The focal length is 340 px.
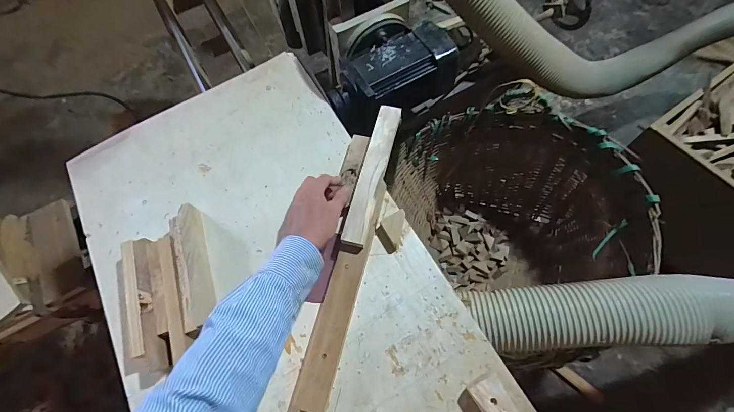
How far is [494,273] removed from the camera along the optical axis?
1375 millimetres

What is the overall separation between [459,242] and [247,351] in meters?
1.163

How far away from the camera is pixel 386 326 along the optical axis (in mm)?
536

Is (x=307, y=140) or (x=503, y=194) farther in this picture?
(x=503, y=194)

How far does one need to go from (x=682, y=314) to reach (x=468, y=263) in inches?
28.24

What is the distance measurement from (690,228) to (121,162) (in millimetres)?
1566

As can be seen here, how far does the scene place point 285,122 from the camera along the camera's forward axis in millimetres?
690

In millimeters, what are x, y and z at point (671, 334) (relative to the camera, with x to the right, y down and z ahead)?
(652, 276, 739)

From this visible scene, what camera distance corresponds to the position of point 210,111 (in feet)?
2.332

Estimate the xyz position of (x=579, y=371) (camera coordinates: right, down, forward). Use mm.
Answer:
(792, 620, 1286)

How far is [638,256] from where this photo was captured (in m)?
0.886

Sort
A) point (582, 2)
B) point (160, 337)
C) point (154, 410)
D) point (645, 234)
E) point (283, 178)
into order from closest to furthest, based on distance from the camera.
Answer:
1. point (154, 410)
2. point (160, 337)
3. point (283, 178)
4. point (645, 234)
5. point (582, 2)

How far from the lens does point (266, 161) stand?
66.0 centimetres

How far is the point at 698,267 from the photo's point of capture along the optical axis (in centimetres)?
109.3

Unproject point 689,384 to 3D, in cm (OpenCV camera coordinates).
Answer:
(116.8, 64.8, 124.9)

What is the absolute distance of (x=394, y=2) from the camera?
82.8 cm

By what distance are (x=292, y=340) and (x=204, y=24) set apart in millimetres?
1952

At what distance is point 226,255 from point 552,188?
46.82 inches

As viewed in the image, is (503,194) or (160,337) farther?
(503,194)

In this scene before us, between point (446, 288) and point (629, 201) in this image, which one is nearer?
point (446, 288)

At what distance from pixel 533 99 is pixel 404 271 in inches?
29.23

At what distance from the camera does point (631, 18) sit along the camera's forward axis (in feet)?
6.089

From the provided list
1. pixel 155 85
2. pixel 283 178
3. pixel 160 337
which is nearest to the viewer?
pixel 160 337
